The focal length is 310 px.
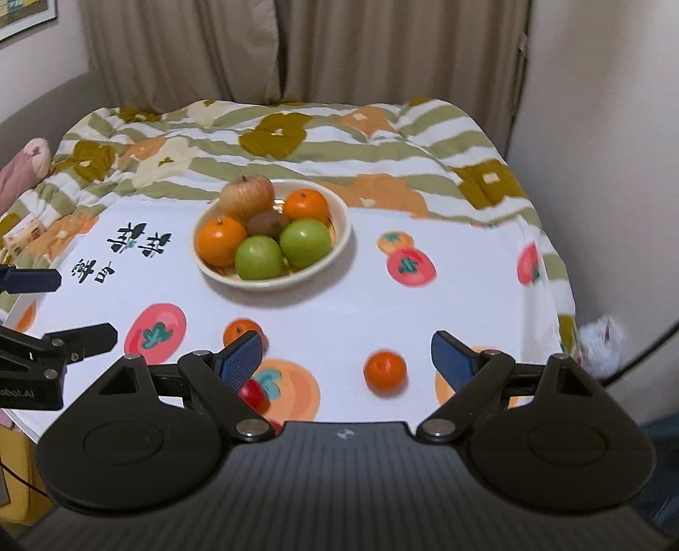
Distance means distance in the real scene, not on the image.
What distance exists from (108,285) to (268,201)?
25.3cm

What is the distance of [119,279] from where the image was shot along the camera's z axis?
0.351 m

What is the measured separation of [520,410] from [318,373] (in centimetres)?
24.1

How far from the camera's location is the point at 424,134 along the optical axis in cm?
102.4

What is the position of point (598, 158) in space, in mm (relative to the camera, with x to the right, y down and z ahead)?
(733, -294, 652)

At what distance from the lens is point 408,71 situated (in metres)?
1.177

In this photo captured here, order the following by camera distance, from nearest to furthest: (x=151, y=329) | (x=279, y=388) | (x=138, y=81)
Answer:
(x=279, y=388), (x=151, y=329), (x=138, y=81)

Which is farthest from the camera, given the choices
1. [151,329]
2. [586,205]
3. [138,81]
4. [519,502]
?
[138,81]

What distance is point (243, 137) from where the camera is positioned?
1008mm

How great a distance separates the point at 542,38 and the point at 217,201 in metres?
1.287

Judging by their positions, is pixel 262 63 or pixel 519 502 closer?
pixel 519 502

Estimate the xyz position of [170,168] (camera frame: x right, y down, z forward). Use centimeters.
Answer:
(-56.1, -29.8, 88.6)

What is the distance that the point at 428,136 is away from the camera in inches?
39.87

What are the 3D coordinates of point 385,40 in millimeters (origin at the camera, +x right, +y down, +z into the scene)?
(176, -923, 1084)

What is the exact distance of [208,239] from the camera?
33.2cm

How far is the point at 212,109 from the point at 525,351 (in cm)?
140.5

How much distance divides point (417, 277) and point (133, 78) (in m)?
1.768

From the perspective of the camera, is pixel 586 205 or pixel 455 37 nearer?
pixel 586 205

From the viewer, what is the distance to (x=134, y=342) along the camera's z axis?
11.31 inches

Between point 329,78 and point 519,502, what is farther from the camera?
point 329,78

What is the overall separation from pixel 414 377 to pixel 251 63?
1.288 meters

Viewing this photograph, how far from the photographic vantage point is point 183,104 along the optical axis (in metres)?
1.348

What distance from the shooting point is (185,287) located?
34.5 cm
